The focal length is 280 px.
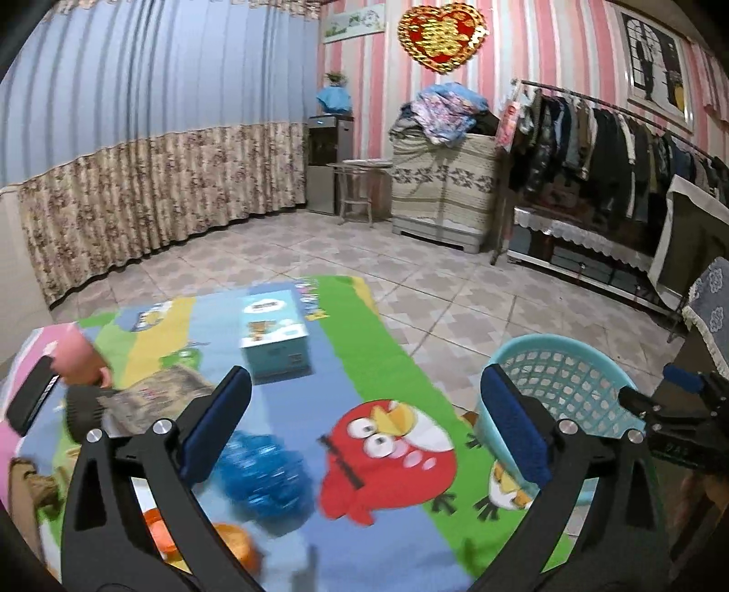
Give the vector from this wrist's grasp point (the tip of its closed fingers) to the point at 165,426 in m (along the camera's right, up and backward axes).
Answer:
(-0.057, -0.005, 0.072)

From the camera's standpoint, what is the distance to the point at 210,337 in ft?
1.109

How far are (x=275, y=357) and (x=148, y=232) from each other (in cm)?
223.9

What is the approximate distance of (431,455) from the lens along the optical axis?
0.707 feet

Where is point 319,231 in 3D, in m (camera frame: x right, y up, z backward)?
(-0.370, 0.485, -2.302)

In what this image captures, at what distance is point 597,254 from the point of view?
4.803ft

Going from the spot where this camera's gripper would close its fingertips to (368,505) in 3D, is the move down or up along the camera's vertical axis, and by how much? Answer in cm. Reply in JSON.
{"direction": "down", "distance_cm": 13.3}

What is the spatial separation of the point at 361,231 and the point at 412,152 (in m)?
0.783

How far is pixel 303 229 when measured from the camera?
234.3 cm

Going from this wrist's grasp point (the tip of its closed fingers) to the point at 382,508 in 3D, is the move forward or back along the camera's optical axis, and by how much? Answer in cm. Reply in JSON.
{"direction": "forward", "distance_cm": 3.9}

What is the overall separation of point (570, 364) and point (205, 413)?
441mm

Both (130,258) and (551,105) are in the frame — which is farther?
(130,258)

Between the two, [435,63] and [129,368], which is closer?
[129,368]

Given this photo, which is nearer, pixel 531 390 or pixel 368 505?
pixel 368 505

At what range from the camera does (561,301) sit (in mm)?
1407

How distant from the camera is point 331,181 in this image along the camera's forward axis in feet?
8.606

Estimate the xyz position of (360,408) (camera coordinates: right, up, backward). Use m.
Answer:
(-0.004, -0.117, -0.261)

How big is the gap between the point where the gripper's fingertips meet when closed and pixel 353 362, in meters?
0.197

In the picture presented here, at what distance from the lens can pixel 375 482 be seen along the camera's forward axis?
0.627 ft

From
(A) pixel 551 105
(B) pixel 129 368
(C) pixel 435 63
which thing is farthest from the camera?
(C) pixel 435 63

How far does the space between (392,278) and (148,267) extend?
1.789 m

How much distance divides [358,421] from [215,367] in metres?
0.180

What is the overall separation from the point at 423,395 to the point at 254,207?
106.57 inches

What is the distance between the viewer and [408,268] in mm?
1706

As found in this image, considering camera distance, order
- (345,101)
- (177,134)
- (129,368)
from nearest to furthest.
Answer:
1. (129,368)
2. (177,134)
3. (345,101)

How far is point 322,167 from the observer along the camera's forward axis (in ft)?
8.595

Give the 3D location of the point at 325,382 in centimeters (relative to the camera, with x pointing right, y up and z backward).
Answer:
(-4.1, -10.0, -29.1)
